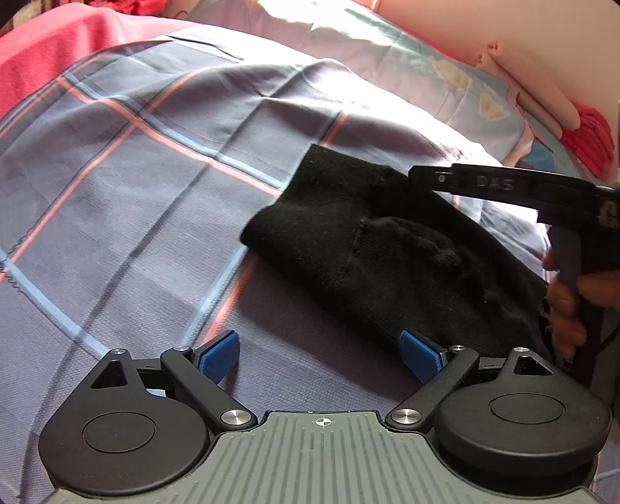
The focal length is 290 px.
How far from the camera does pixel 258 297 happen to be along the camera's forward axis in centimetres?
17.5

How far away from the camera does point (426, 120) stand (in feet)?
1.102

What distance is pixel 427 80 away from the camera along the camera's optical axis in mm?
623

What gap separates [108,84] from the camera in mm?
196

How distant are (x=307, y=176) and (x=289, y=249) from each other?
71 millimetres

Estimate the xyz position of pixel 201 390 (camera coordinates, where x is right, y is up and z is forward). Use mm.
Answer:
(-34, -36, 72)

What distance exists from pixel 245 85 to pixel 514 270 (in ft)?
1.072

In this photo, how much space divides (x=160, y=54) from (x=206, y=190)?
24.4cm

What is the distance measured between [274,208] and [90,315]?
136 millimetres

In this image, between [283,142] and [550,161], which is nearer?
[283,142]

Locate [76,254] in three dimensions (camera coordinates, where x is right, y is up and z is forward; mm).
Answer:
(-160, 6, 140)

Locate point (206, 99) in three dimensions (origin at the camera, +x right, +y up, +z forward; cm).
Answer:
(-11.0, 15.7, 23.0)

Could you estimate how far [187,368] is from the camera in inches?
3.30

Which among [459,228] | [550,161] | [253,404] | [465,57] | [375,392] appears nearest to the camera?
[253,404]

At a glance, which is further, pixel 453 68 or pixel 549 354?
pixel 453 68

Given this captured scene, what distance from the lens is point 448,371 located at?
0.270 ft

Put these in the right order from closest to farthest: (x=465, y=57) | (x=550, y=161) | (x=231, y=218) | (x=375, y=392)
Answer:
(x=375, y=392), (x=231, y=218), (x=550, y=161), (x=465, y=57)

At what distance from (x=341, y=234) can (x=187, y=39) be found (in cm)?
37.2

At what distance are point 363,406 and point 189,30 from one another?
530 millimetres

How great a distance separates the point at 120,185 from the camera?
0.570ft

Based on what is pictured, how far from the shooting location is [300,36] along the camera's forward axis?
61.0 cm

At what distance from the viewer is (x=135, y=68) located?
221 mm

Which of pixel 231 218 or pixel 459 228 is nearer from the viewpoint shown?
pixel 231 218
